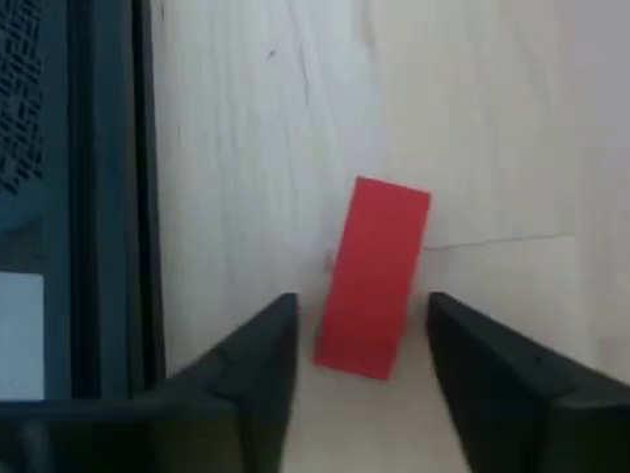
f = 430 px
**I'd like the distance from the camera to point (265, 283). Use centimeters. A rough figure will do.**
Approx. 11 cm.

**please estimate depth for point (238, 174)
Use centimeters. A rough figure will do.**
Approx. 11 cm.

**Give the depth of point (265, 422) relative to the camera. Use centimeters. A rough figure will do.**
Approx. 7 cm.

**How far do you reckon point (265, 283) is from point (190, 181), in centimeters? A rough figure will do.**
Approx. 3 cm.

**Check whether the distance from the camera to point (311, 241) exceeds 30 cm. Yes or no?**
No.

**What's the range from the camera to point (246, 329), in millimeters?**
Approx. 83 mm.

